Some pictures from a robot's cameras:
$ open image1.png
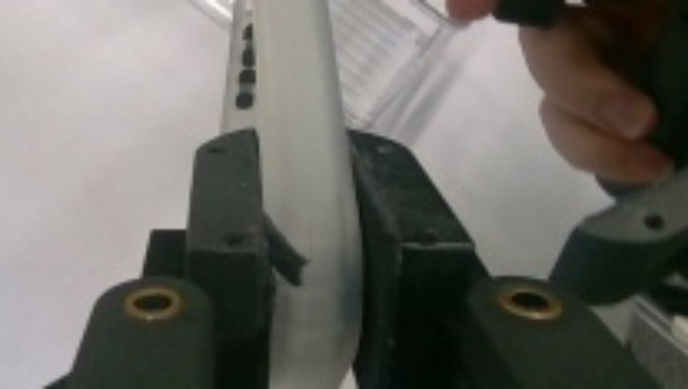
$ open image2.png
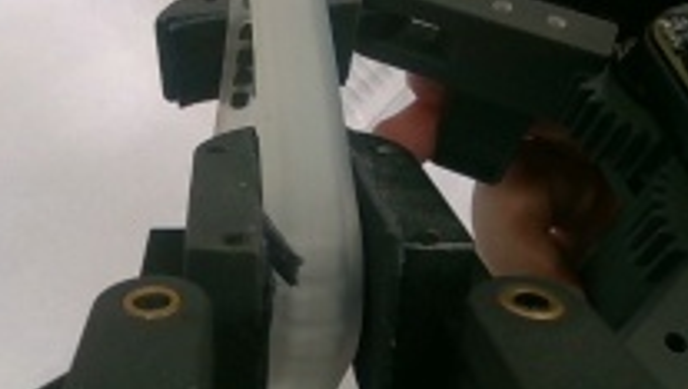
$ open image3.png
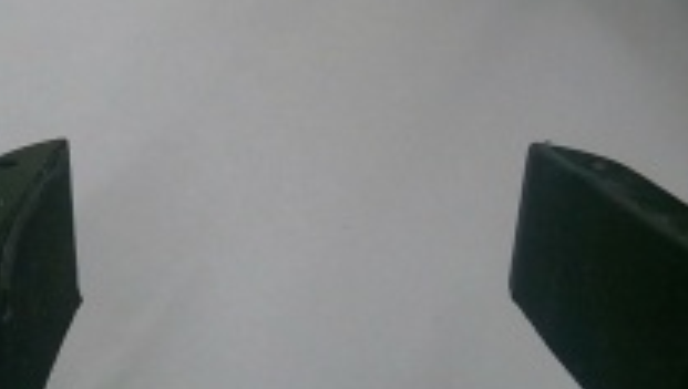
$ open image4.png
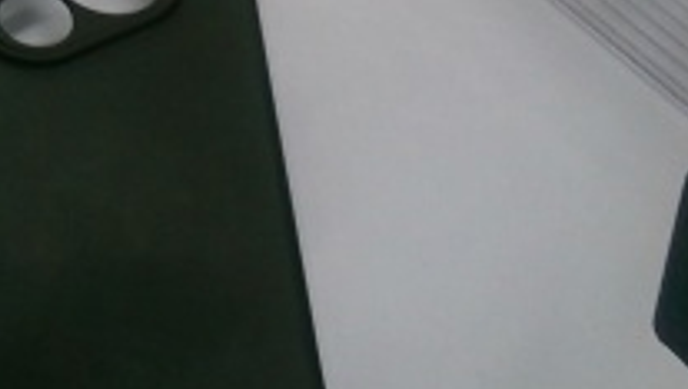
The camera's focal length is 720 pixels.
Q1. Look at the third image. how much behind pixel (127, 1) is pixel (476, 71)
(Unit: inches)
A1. about 2.3in

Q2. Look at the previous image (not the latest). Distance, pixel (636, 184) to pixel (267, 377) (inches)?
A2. about 4.2in

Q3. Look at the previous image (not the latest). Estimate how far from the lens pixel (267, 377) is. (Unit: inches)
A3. about 7.0in

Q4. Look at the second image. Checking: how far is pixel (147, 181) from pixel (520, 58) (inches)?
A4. about 6.2in

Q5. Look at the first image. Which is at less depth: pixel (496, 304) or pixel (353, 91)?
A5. pixel (496, 304)

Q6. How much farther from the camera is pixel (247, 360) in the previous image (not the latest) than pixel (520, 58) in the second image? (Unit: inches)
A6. 1.2in

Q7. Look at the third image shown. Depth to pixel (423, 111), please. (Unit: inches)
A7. about 10.0in

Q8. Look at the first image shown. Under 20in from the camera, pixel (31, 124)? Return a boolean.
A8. true

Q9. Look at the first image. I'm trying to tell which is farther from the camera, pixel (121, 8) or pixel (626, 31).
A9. pixel (121, 8)

